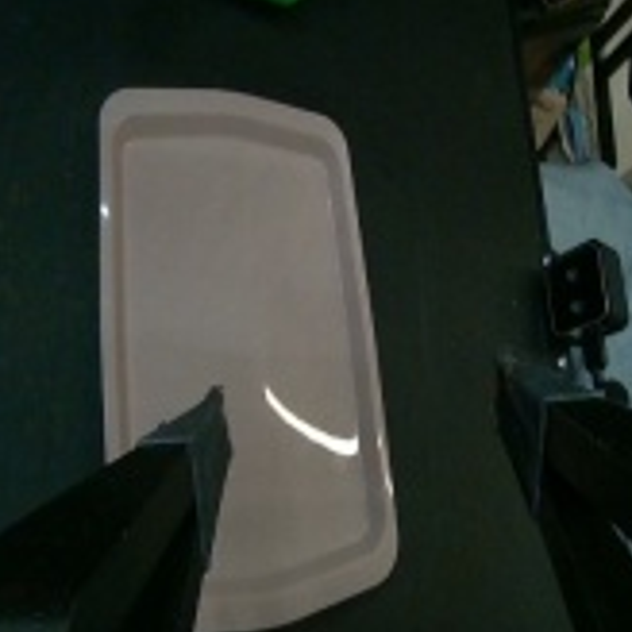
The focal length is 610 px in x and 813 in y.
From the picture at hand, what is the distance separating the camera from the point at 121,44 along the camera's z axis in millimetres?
343

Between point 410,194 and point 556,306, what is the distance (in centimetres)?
12.2

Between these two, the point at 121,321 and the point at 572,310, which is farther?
the point at 572,310

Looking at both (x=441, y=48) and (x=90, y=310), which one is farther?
(x=441, y=48)

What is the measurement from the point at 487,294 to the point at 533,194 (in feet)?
0.278

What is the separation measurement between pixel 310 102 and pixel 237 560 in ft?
0.696

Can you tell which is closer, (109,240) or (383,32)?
(109,240)

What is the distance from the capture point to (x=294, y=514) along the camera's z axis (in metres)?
0.318

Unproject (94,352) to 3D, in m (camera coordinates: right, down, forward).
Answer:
(-0.107, 0.013, 0.301)

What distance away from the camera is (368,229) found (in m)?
0.380

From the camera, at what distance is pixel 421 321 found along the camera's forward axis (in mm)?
379

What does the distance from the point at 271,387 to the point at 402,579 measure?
4.29 inches

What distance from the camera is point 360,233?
376 millimetres

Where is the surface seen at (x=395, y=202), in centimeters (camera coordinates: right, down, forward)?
(5.2, -5.6, 39.2)

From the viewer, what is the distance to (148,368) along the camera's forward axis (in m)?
0.306

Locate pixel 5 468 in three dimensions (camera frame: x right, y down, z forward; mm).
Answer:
(-137, 50, 277)

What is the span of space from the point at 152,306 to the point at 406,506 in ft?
0.536

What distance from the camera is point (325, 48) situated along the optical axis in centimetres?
39.8

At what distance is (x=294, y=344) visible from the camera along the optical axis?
1.114 ft

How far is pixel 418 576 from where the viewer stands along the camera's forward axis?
0.339 meters

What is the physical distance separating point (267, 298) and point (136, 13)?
14.5cm
